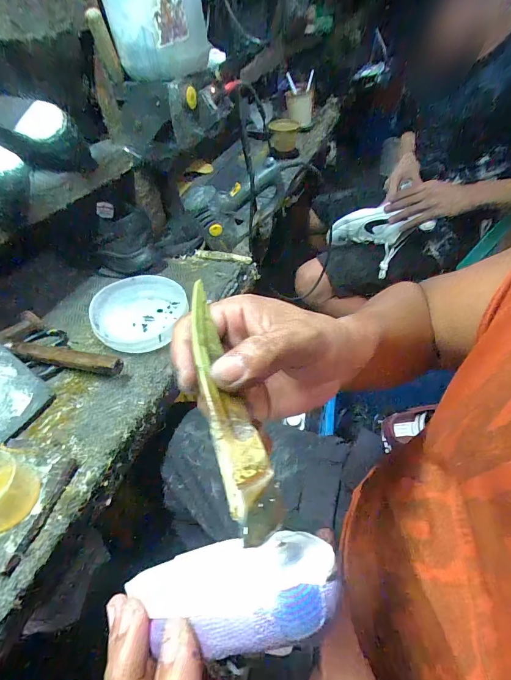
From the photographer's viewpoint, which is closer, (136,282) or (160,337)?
(160,337)

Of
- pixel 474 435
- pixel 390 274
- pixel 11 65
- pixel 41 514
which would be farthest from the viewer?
pixel 390 274

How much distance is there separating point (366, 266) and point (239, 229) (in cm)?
35.0

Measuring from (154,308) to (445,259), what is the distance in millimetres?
751

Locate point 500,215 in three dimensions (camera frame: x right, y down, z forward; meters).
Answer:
(0.558, -0.283, 0.776)

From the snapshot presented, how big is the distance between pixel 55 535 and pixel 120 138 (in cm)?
63.6

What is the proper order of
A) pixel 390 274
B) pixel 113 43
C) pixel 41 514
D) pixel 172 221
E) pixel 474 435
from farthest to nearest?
pixel 390 274 > pixel 172 221 > pixel 113 43 > pixel 41 514 > pixel 474 435

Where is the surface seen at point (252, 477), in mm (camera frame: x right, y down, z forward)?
(-1, 55, 137)

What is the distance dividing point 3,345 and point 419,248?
88.3cm

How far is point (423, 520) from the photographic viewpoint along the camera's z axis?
0.278 metres

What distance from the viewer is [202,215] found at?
2.248 feet

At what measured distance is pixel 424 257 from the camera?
879 millimetres

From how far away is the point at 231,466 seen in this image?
0.446ft

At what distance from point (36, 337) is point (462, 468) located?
22.77 inches

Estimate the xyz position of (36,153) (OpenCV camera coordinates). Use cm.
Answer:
(-33.0, -28.2, 51.5)

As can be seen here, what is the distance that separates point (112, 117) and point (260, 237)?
369 mm

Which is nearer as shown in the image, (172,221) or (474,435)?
(474,435)

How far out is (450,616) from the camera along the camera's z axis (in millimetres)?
237

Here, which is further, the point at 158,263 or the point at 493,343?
the point at 158,263

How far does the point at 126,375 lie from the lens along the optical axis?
486 millimetres

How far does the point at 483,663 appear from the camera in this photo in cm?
21.3

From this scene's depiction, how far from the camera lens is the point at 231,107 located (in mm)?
620

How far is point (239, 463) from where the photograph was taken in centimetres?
13.8
